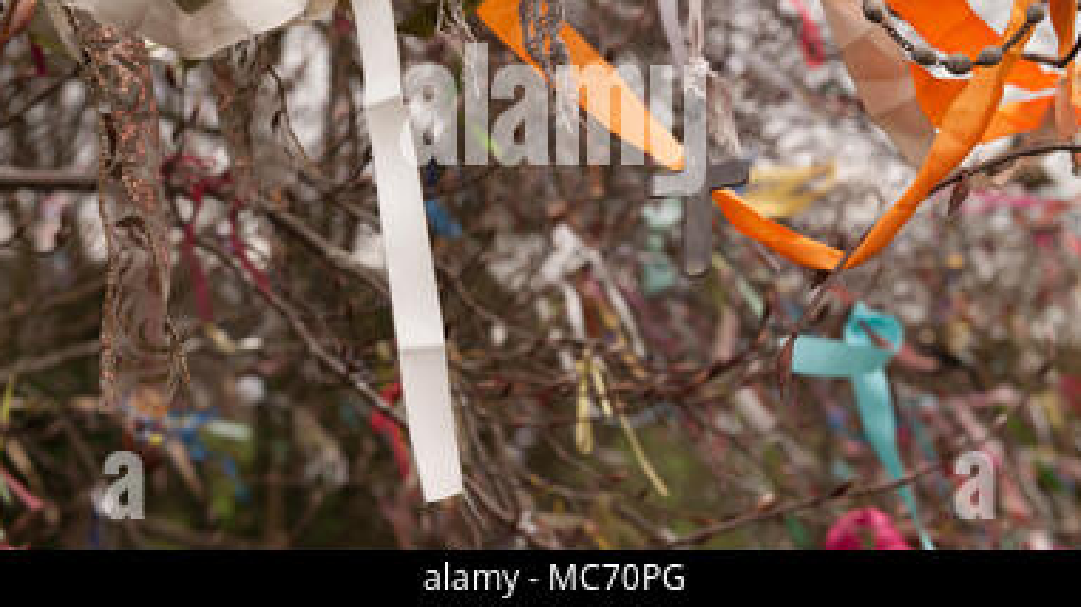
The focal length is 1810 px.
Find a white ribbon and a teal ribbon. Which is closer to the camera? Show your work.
White ribbon: pixel (407, 236), depth: about 86.9 cm
Teal ribbon: pixel (866, 384), depth: about 137.0 cm
Comparison: 86.9 < 137.0
Closer to the camera: white ribbon
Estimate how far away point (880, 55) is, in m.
0.885
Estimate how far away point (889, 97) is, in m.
0.891
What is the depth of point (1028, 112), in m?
0.963
